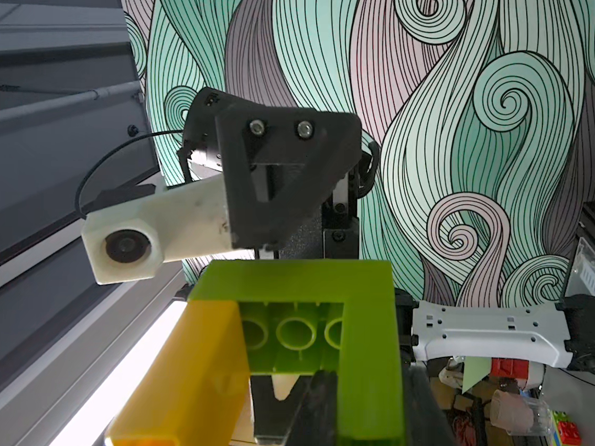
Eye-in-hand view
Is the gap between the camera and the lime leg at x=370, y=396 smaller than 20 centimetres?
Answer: yes
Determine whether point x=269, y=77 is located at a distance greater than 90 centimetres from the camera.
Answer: no
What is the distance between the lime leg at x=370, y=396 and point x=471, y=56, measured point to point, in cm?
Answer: Looks like 63.9 centimetres.
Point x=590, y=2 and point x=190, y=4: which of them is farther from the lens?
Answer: Point x=190, y=4 is farther.
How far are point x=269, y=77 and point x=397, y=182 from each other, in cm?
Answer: approx 32.7 centimetres
